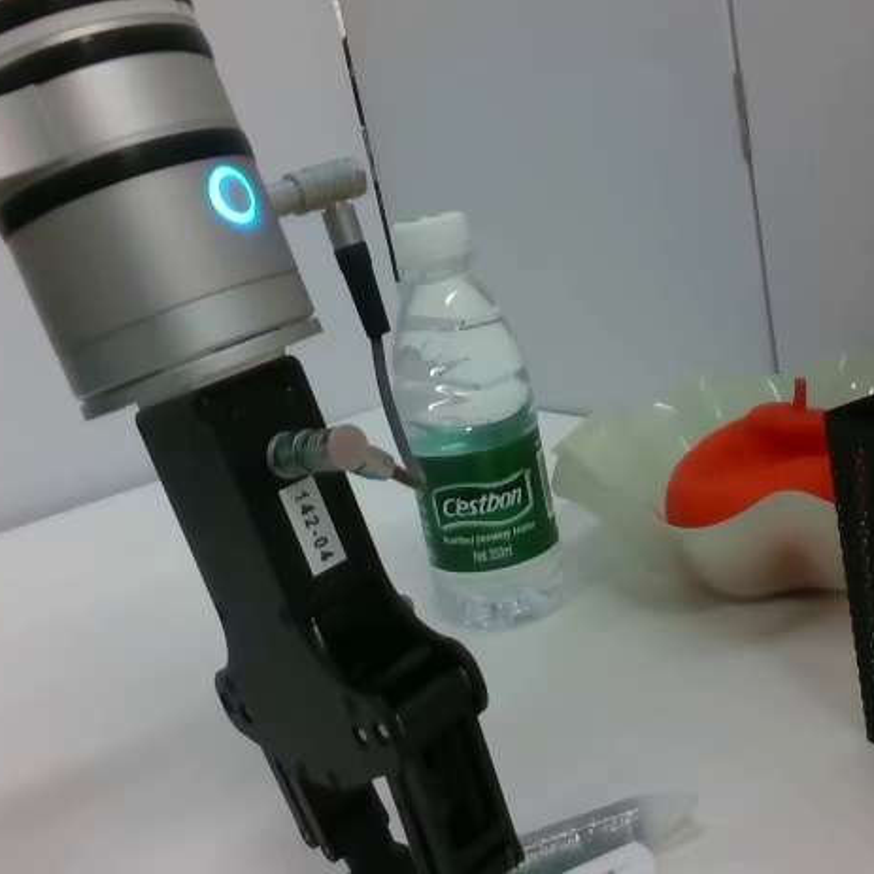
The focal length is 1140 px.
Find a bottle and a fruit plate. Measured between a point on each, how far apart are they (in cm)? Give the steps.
Bottle: at (463, 393), depth ≈ 47.5 cm
Fruit plate: at (778, 548), depth ≈ 44.4 cm
Offset in the image plane ≈ 13.7 cm
Depth offset = 47.5 - 44.4 = 3.1 cm
Straight-line distance = √(offset in the image plane² + depth offset²) = √(13.7² + 3.1²) = 14.0 cm
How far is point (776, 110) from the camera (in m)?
0.604
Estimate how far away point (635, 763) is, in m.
0.380
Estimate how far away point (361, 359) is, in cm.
96.4
